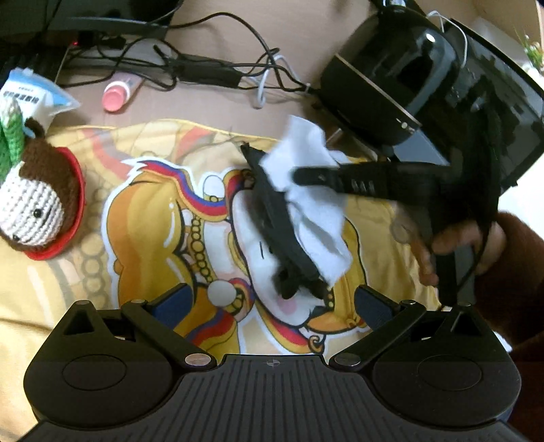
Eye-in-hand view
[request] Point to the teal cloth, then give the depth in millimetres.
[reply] not in this picture
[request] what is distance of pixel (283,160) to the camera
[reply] 247 mm
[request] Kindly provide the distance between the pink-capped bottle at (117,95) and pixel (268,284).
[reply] 254 mm
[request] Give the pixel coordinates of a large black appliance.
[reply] (408,78)
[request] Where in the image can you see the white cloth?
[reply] (306,159)
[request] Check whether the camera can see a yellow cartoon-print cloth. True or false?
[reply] true
